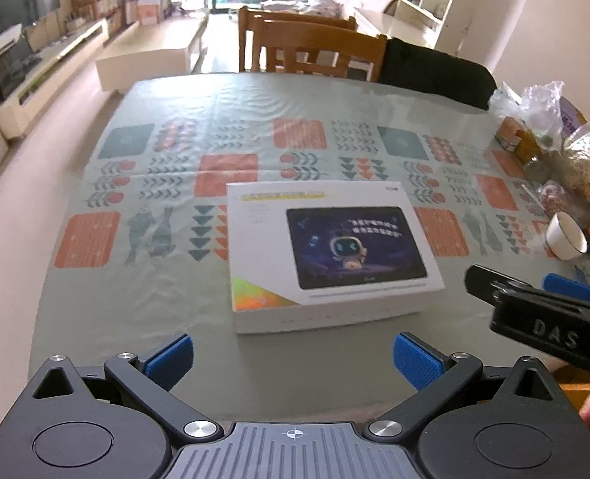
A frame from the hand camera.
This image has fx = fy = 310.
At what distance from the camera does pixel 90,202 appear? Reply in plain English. Pixel 90,202 appears at a camera distance of 0.442 m.
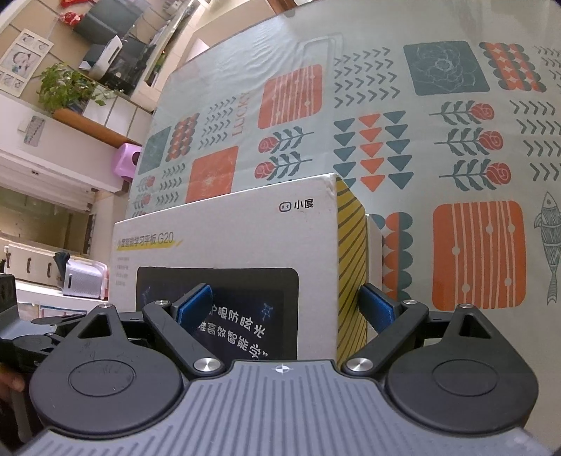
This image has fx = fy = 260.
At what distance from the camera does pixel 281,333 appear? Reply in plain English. Pixel 281,333 appears at a camera distance of 0.111 m.
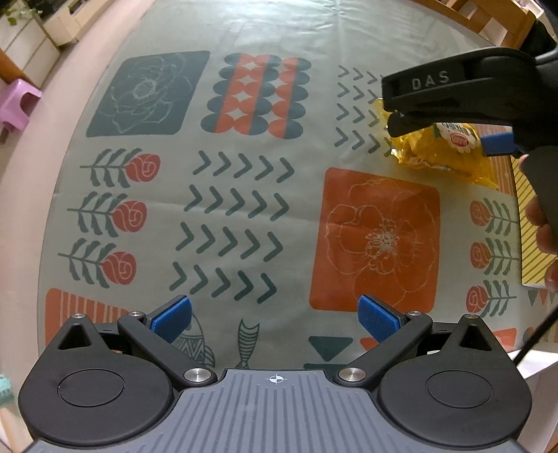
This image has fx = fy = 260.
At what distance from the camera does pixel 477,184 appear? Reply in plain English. Pixel 477,184 appears at a camera distance of 0.187 m.
